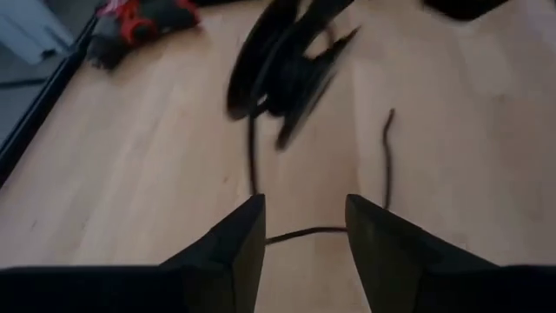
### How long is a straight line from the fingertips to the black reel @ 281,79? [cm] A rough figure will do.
6 centimetres.

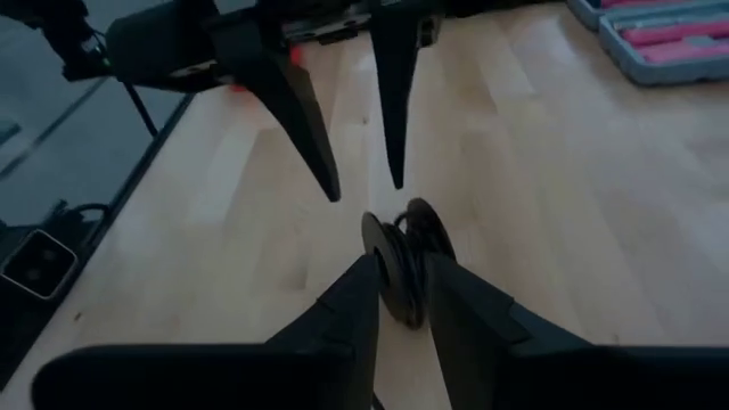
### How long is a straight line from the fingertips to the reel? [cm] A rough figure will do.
10 centimetres.

